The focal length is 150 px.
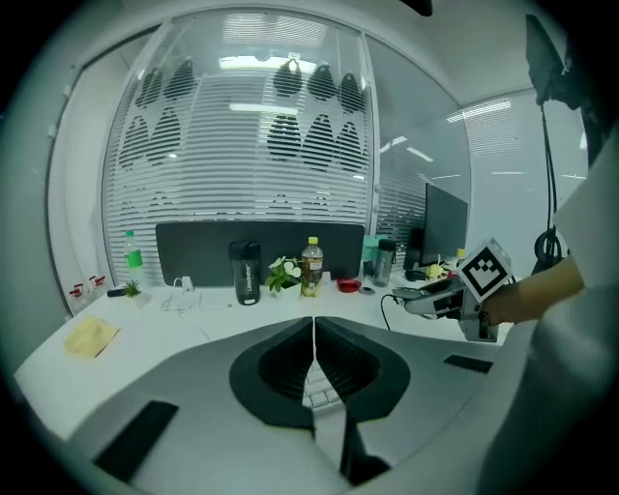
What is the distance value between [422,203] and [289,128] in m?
0.814

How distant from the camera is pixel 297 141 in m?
0.509

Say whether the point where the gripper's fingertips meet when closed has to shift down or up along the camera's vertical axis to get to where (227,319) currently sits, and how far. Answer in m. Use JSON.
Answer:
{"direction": "down", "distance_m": 0.144}

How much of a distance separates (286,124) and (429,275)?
964 millimetres

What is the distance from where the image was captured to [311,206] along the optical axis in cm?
56.8

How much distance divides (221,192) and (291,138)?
1.123 feet

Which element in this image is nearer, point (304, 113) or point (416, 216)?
point (304, 113)

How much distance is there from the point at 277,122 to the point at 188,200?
454 mm

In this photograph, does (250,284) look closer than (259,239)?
Yes

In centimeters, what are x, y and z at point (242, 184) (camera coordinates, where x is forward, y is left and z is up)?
(48.2, 25.0, 23.1)

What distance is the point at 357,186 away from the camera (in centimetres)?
60.3

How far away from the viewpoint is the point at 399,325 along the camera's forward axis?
35.0cm

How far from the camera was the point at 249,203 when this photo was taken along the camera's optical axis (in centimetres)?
50.0

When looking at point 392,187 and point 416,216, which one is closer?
point 392,187

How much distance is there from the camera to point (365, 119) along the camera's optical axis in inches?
21.52

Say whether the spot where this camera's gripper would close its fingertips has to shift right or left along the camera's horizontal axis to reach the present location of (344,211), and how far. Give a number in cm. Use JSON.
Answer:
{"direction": "right", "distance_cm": 13.8}

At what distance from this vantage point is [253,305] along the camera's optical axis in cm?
41.1

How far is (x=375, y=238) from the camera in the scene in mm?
615

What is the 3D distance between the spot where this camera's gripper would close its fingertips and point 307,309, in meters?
0.337

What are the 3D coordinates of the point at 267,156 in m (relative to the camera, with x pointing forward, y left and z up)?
(0.488, 0.163, 0.345)

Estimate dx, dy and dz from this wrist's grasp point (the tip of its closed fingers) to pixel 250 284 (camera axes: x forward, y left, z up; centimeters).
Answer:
(28.3, 17.8, -5.4)

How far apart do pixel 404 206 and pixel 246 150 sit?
79.6 cm

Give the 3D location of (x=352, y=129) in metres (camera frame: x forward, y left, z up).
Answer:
(0.548, -0.192, 0.542)

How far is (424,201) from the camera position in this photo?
72.8 centimetres

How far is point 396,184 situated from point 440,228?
0.317 m

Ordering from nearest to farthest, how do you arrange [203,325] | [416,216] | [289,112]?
[203,325] < [289,112] < [416,216]

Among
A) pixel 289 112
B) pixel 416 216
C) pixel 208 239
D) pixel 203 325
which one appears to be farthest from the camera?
pixel 416 216
